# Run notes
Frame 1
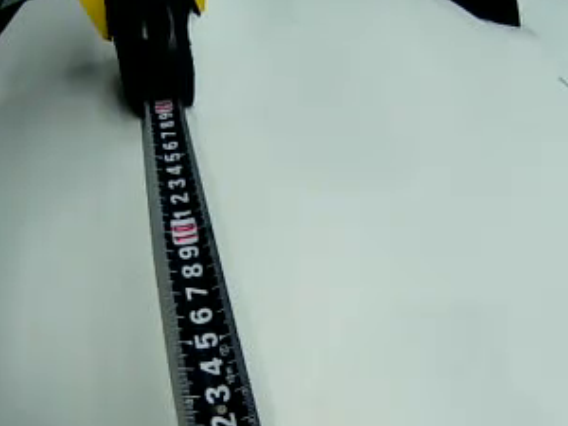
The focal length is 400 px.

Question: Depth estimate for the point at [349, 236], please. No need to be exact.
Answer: about 7 inches

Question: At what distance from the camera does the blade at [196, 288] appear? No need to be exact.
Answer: about 6 inches

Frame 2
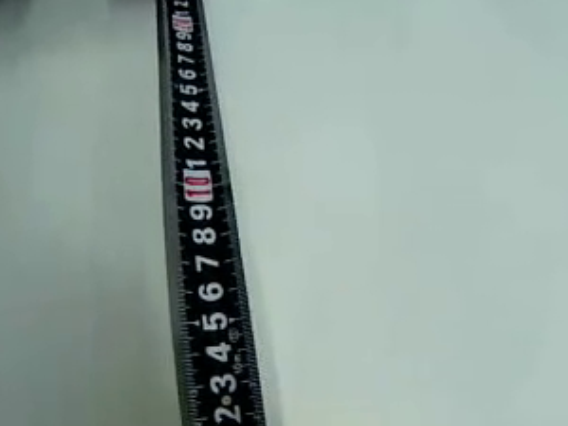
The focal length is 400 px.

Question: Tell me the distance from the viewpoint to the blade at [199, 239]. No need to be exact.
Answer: about 5 inches

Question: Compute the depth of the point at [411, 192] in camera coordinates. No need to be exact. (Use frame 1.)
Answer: about 8 inches

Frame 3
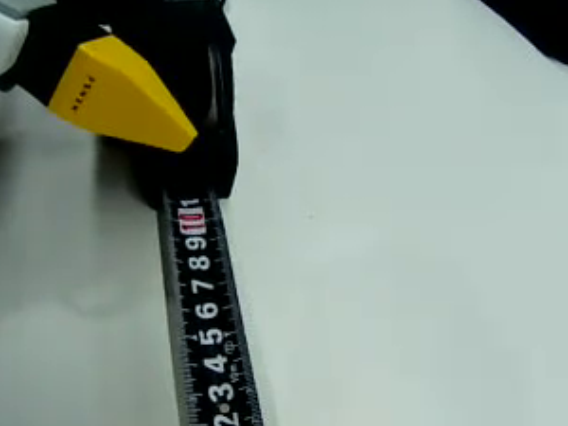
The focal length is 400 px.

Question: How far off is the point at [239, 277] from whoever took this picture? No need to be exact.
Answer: about 6 inches

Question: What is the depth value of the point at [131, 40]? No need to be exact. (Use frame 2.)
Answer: about 7 inches

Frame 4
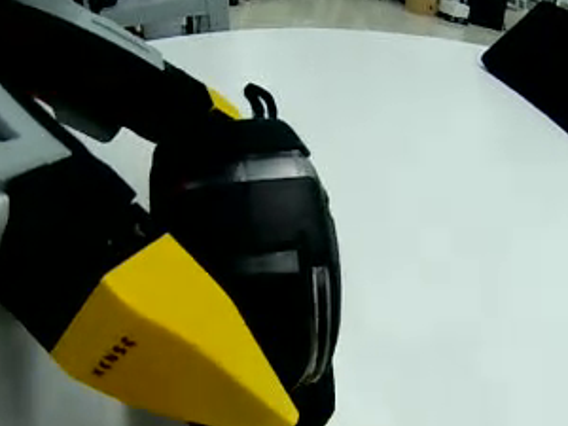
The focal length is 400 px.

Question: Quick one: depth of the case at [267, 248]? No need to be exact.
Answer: about 3 inches

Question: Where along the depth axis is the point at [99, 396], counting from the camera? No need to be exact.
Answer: about 5 inches

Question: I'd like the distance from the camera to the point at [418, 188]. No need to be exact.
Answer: about 9 inches

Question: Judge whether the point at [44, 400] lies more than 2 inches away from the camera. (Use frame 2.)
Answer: yes

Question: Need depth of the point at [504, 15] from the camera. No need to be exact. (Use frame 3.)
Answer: about 15 inches

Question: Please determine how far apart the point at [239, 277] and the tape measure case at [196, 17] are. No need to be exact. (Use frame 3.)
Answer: about 4 inches

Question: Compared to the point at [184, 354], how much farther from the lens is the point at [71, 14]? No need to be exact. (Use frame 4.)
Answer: about 2 inches

